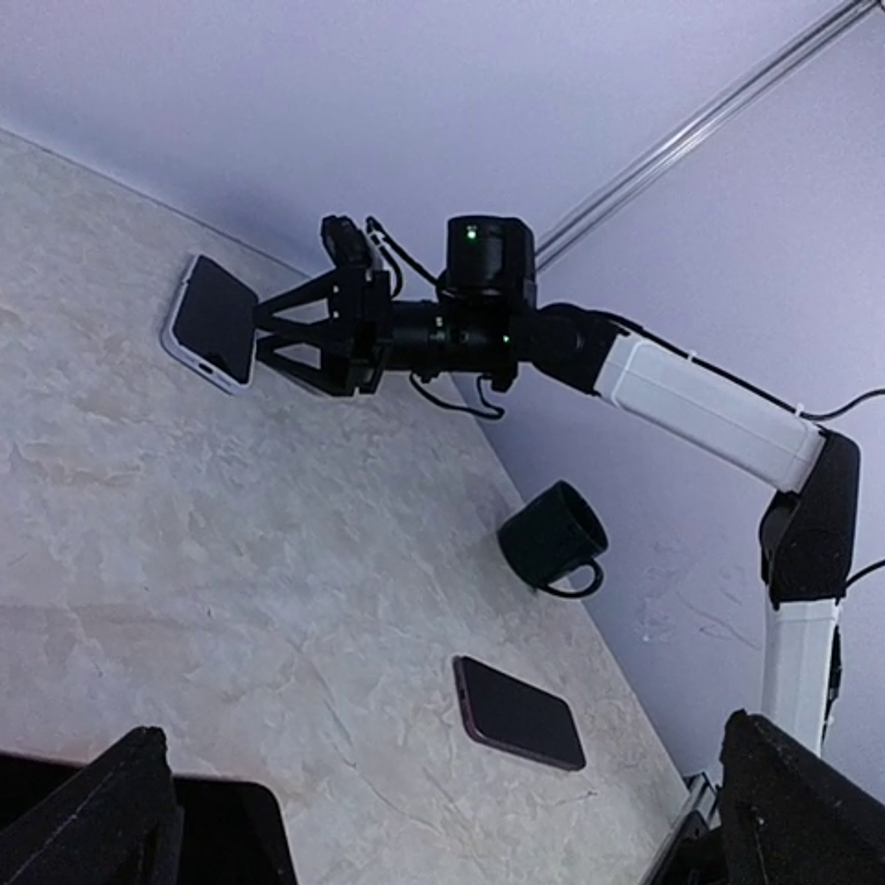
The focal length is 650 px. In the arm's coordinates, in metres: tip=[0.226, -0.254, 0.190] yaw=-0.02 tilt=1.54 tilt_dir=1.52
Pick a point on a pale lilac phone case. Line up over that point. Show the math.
Pale lilac phone case: at (176, 336)
Where the gripper would land: below the image
Gap right in the image ≈ -0.089 m
Gap up in the image ≈ 0.351 m
Image right, in the arm's axes = (cos(yaw), sin(yaw)) = (cos(-0.02), sin(-0.02)) = (1.000, -0.020)
Image up, in the arm's axes = (-sin(yaw), cos(yaw)) = (0.020, 1.000)
Move = gap right · image right + gap up · image up = -0.089 · (1.000, -0.020) + 0.351 · (0.020, 1.000) = (-0.082, 0.353) m
Target = tip + move = (0.226, -0.254) + (-0.082, 0.353) = (0.144, 0.099) m
Distance to move = √((-0.082)² + 0.353²) = 0.362 m
Lined up before the move (within 0.02 m)? 0.362 ≥ 0.02, so no
